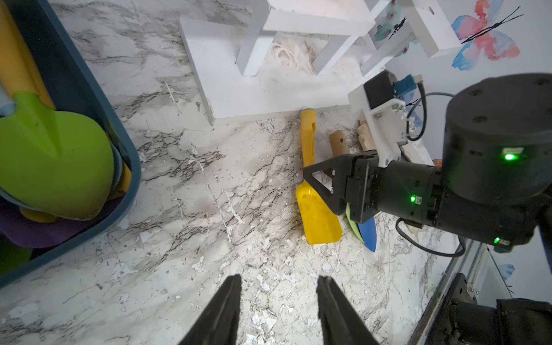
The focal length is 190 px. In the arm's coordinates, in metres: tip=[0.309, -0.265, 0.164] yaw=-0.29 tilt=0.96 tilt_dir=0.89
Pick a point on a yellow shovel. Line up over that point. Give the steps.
Yellow shovel: pixel (320, 222)
Where the gripper would land: (215, 271)
Error right in the picture ≈ 0.118 m
Error up in the picture ≈ 0.054 m
Picture right, in the arm's axes = (cos(yaw), sin(yaw)) = (cos(-0.29), sin(-0.29)) = (0.958, -0.286)
Picture up, in the arm's axes = (-sin(yaw), cos(yaw)) = (0.286, 0.958)
Move = error right · picture right + error up · picture up = 0.118 · (0.958, -0.286) + 0.054 · (0.286, 0.958) = (0.128, 0.018) m
Goal = tip + move = (0.309, -0.265) + (0.128, 0.018) = (0.437, -0.247) m
Distance to move = √(0.128² + 0.018²) = 0.129 m
Already lined up (within 0.02 m)? 0.129 ≥ 0.02, so no
